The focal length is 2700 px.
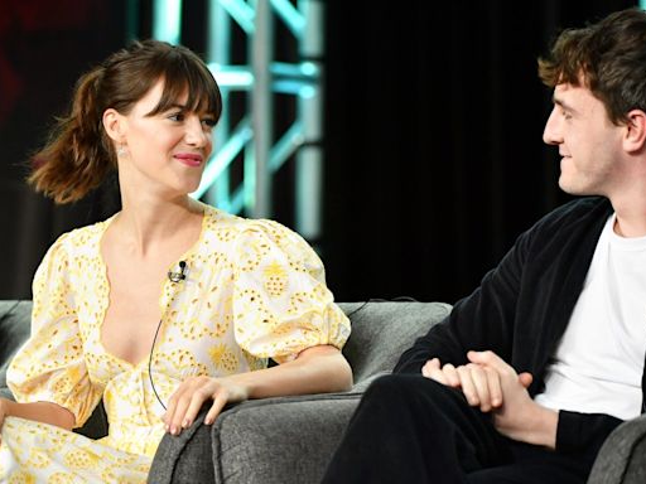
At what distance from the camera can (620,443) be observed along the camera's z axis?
333 cm

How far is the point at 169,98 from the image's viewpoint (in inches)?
191

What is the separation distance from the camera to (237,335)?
4726mm

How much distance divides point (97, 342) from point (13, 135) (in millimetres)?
6893

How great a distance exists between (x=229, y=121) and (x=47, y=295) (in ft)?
20.7

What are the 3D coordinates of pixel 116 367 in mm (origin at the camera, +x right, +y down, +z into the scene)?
(-378, 230, 4936)

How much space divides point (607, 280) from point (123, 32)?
7.45 m

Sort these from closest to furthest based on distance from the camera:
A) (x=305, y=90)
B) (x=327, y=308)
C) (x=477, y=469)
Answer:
(x=477, y=469), (x=327, y=308), (x=305, y=90)

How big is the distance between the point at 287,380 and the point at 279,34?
23.4 feet

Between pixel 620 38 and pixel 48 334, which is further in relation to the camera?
pixel 48 334

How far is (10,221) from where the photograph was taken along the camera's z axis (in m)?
11.9

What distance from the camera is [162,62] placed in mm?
4905

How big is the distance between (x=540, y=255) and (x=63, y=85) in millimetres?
7313

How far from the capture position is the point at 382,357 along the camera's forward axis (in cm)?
513

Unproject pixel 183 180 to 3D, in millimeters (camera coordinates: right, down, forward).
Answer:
(-252, -110, 4866)

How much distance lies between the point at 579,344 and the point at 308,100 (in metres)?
7.02

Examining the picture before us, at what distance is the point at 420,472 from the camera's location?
3487 mm

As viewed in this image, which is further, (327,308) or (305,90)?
(305,90)

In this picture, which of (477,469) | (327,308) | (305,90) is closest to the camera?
(477,469)

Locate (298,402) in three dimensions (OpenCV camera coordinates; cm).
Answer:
(-4, 25, 411)

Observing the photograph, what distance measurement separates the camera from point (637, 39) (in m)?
4.34

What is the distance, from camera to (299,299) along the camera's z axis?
15.4ft

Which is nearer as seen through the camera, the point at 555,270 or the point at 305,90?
the point at 555,270
